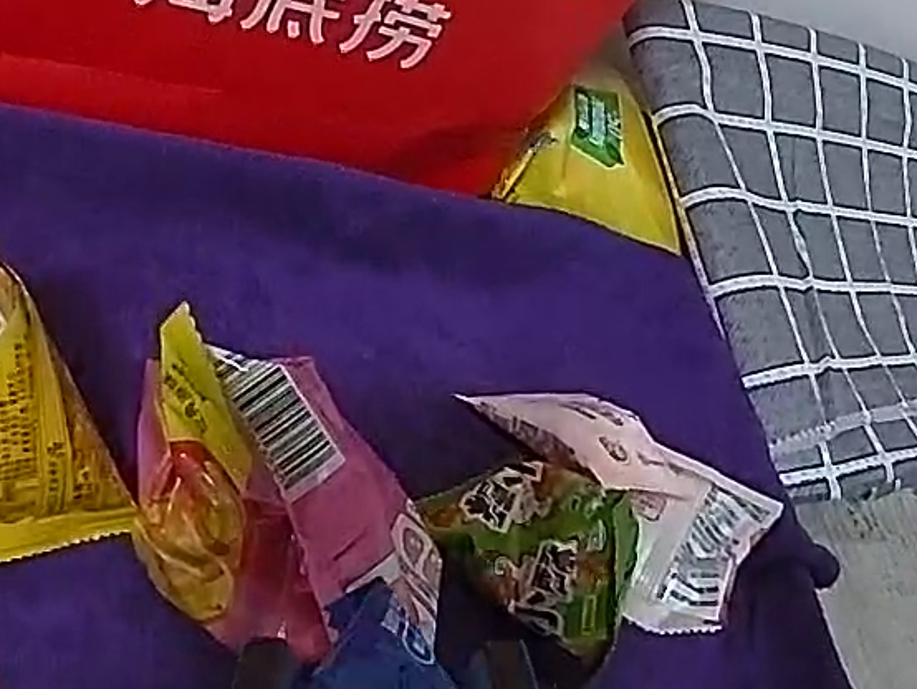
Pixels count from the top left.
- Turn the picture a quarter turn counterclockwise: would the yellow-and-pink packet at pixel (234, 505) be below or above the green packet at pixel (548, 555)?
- Below
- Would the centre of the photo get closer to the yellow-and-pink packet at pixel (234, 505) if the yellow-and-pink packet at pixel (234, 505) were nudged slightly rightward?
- Yes
